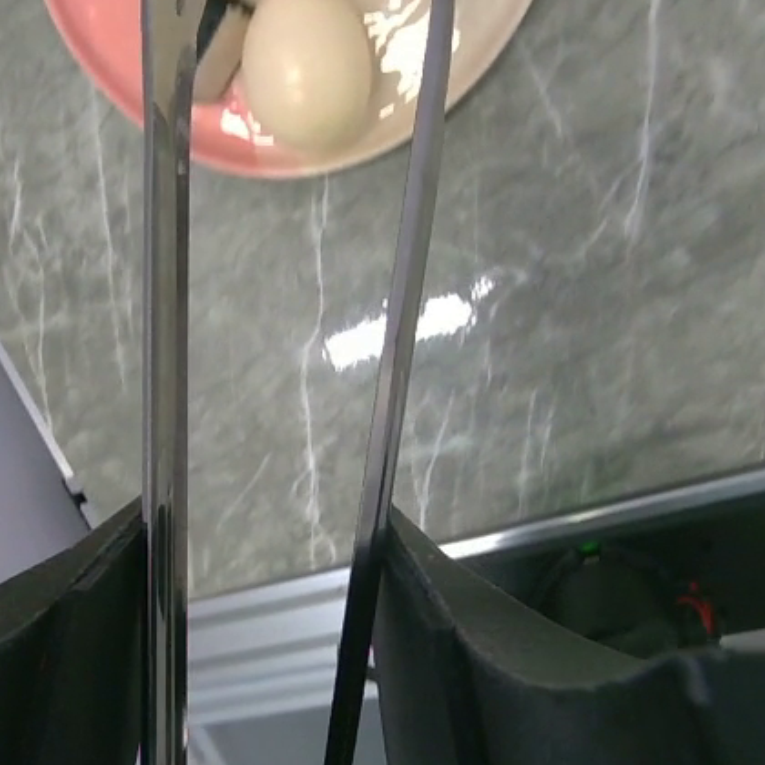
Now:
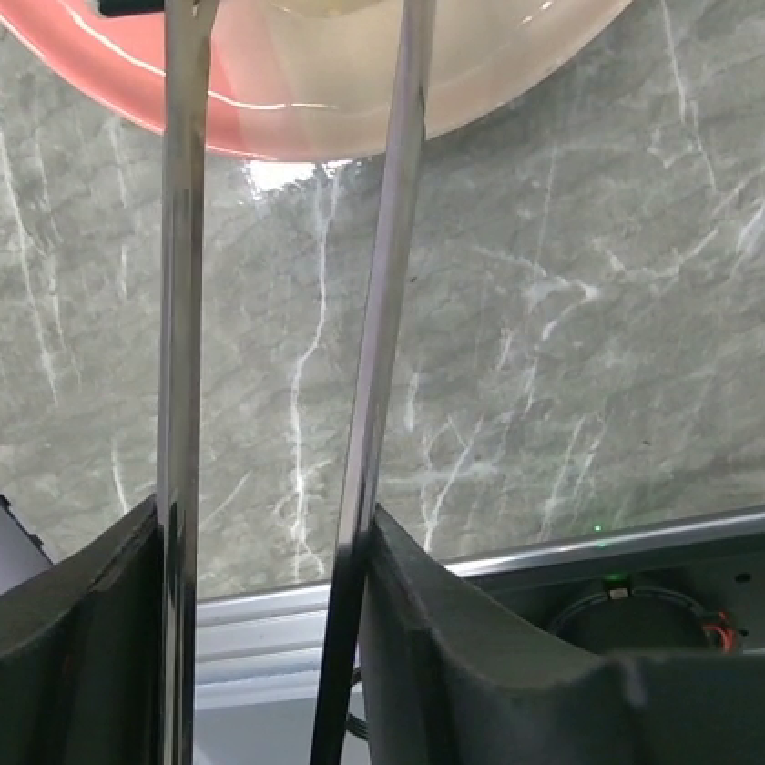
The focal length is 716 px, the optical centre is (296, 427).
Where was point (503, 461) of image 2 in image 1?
[476, 435]
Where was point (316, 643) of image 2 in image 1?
[327, 640]
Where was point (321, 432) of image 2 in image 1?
[326, 410]
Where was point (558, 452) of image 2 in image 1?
[520, 424]
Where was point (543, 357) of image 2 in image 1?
[494, 335]
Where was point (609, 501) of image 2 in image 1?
[573, 473]
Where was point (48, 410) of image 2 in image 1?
[117, 398]
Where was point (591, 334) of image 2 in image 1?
[528, 312]
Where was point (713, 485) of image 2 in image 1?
[660, 453]
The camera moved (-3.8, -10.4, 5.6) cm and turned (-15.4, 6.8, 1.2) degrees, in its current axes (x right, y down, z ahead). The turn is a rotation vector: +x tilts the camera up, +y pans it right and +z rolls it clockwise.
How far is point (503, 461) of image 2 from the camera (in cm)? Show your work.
Match in image 1: (476, 435)
Lens distortion: small
Corrected for the turn = (476, 435) rotated by (15.4, -6.8, -1.2) degrees = (390, 237)
Shift in y = 237 − 461 = -224 px
Pixels from centre = 237 − 427 = -190 px
Depth = (focal length × move down − pixels from centre × move ahead) ÷ shift = (716 × (-10.4) − (-190) × 5.6) ÷ (-224) = (-7446.4 − (-1064)) ÷ (-224) = -6382.4 ÷ (-224) = 28.5 cm
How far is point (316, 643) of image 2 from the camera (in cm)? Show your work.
Match in image 1: (327, 640)
Lens distortion: small
Corrected for the turn = (327, 640) rotated by (15.4, -6.8, -1.2) degrees = (244, 442)
Shift in y = 442 − 643 = -201 px
Pixels from centre = 442 − 427 = 15 px
Depth = (focal length × move down − pixels from centre × move ahead) ÷ shift = (716 × (-10.4) − 15 × 5.6) ÷ (-201) = (-7446.4 − 84) ÷ (-201) = -7530.4 ÷ (-201) = 37.5 cm
